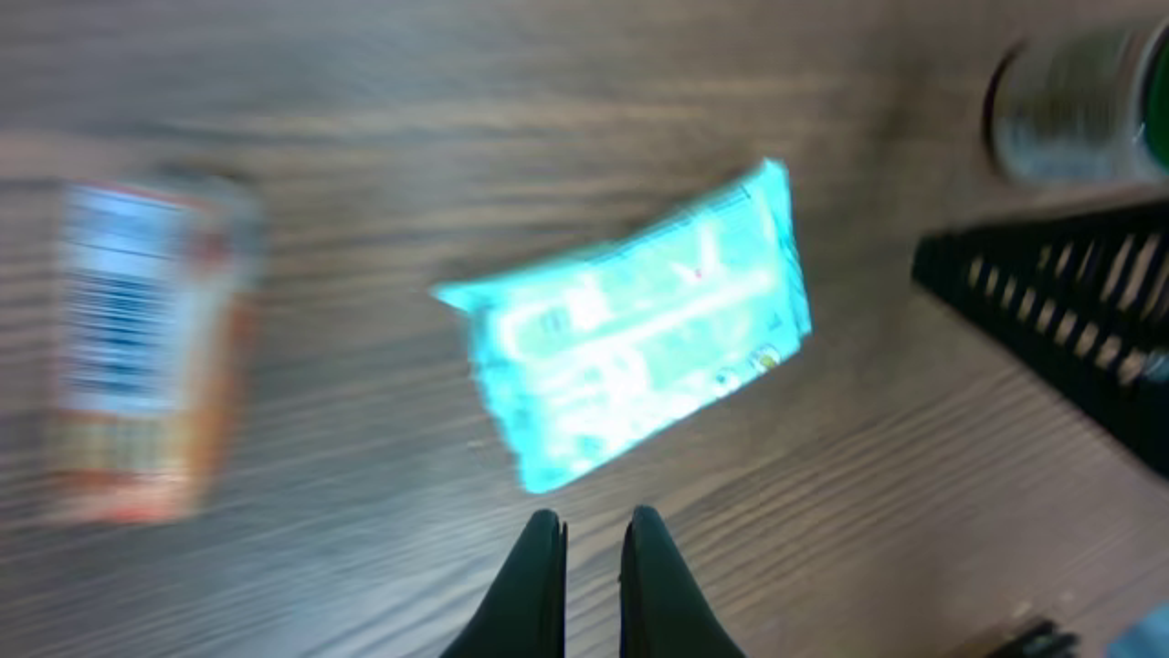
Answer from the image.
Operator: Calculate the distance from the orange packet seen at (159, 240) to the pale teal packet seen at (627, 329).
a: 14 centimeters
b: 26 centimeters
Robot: a: 14 centimeters
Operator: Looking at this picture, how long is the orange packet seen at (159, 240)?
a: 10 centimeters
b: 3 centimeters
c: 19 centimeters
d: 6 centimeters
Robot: a: 10 centimeters
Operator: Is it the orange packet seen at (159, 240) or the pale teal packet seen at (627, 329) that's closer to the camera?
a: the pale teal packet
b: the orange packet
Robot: b: the orange packet
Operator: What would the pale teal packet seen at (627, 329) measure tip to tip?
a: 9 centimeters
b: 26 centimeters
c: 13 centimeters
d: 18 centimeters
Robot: c: 13 centimeters
